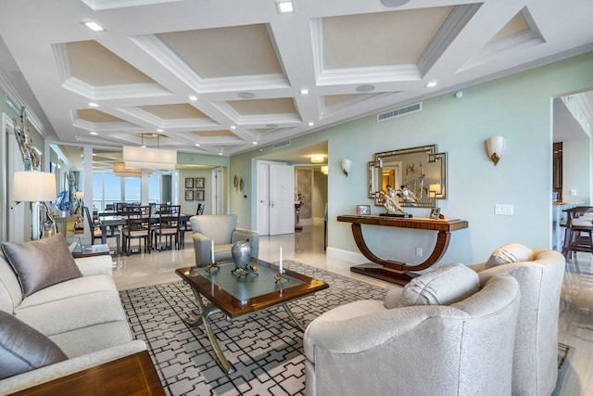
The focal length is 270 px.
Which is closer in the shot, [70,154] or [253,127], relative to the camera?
[253,127]

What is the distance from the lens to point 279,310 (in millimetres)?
2754

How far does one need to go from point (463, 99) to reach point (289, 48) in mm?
2432

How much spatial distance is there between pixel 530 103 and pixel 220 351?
3.92 m

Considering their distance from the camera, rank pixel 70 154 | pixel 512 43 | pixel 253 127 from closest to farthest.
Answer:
pixel 512 43
pixel 253 127
pixel 70 154

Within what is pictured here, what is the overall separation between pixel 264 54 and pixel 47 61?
84.3 inches

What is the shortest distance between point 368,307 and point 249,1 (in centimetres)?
221

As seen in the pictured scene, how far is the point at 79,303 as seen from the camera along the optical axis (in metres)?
1.79

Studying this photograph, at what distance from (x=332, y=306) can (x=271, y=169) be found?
223 inches

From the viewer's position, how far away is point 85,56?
282cm

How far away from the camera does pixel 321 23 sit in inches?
91.7

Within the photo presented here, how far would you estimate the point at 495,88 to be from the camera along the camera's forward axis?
3.19 metres

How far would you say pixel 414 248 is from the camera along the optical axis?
3979mm

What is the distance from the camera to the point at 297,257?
16.9 feet

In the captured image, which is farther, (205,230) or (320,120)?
(320,120)

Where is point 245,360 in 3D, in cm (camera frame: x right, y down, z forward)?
(-37, 117, 192)

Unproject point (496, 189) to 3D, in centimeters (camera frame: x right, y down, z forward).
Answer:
(240, -10, 321)

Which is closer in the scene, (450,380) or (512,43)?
(450,380)

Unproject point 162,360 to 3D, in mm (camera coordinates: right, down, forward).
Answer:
(-958, 1161, 1917)

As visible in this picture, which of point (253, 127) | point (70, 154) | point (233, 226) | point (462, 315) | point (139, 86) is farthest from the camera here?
point (70, 154)

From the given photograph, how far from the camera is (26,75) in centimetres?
295

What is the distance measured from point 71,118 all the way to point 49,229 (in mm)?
2304

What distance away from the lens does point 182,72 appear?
3.04 meters
